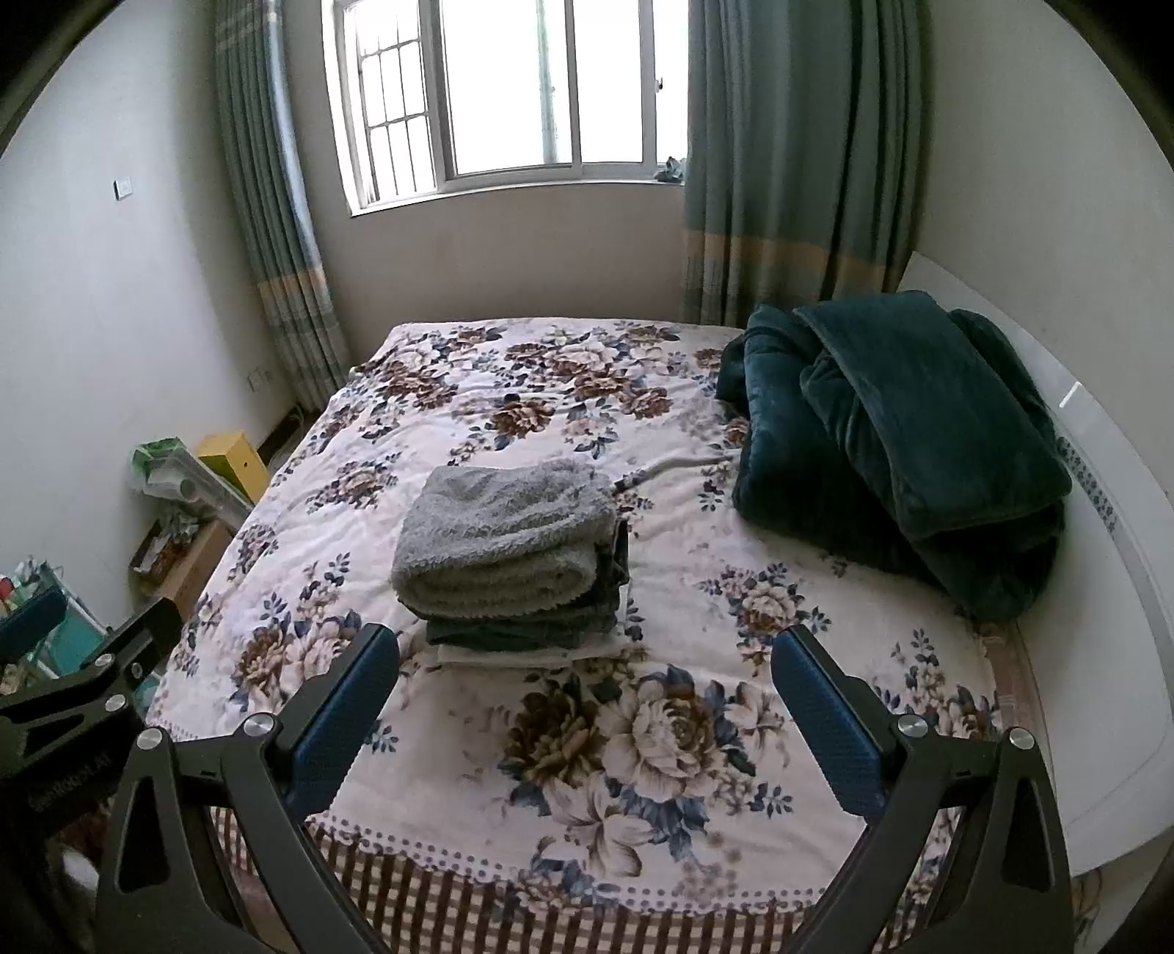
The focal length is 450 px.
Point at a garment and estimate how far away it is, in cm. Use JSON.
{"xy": [491, 544], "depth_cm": 58.1}
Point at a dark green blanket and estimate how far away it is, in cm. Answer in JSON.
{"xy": [902, 442], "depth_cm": 68.3}
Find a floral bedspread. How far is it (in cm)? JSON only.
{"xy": [650, 800], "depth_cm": 54.9}
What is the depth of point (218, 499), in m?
1.348
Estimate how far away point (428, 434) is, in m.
1.156
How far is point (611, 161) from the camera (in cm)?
146.2
